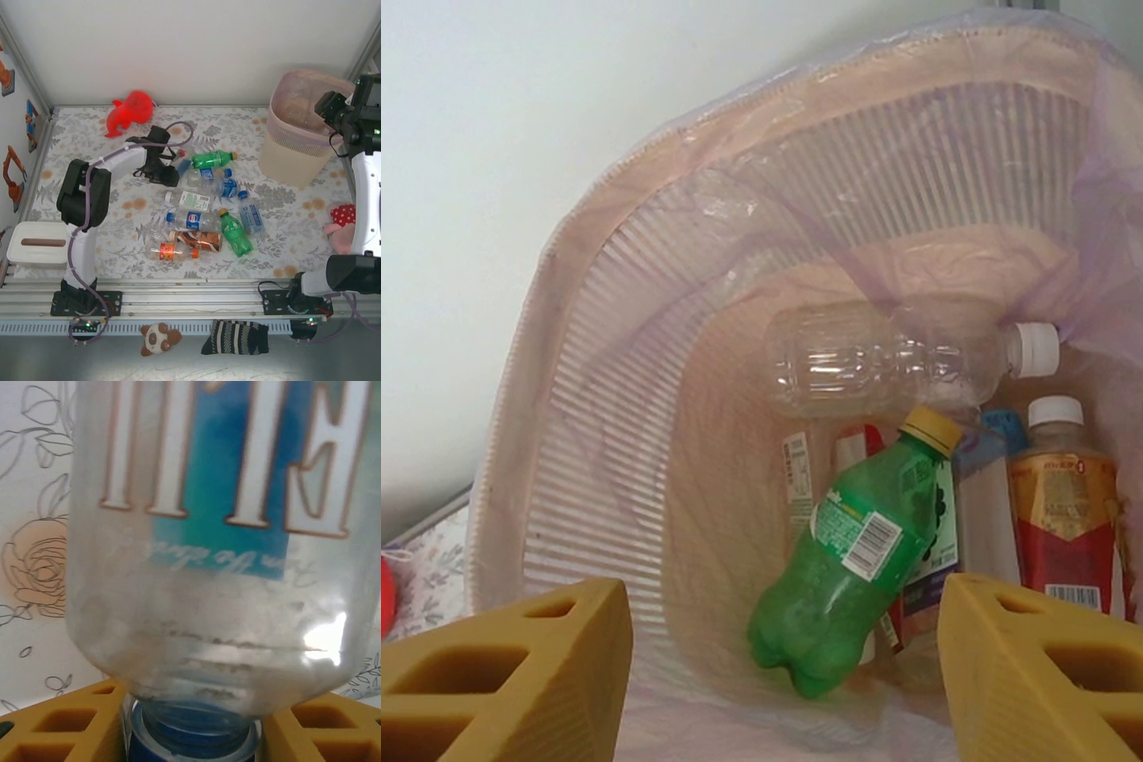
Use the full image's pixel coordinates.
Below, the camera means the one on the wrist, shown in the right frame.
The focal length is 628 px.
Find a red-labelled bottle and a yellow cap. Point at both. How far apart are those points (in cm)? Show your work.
Red-labelled bottle: pixel (1066, 526), depth ~ 32.0 cm
Yellow cap: pixel (932, 429), depth ~ 33.3 cm
Gap in the image plane ~ 8.2 cm
Depth gap = 33.3 - 32.0 = 1.3 cm
Distance = sqrt(gap in the image plane**2 + depth gap**2) = sqrt(8.2**2 + 1.3**2) = 8.3 cm
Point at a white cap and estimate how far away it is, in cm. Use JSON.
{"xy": [1037, 350], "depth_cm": 34.4}
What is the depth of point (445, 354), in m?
0.571
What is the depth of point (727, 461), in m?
0.381
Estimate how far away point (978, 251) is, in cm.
32.7
